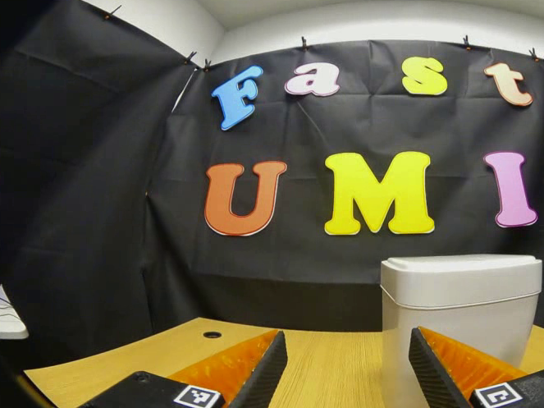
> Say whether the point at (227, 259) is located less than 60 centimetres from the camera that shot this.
nope
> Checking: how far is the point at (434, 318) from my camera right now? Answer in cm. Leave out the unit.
20
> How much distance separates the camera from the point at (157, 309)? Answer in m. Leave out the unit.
0.83
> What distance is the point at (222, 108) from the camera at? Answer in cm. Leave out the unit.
101
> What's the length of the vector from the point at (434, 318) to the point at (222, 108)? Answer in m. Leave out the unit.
1.06
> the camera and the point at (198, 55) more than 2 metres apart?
nope
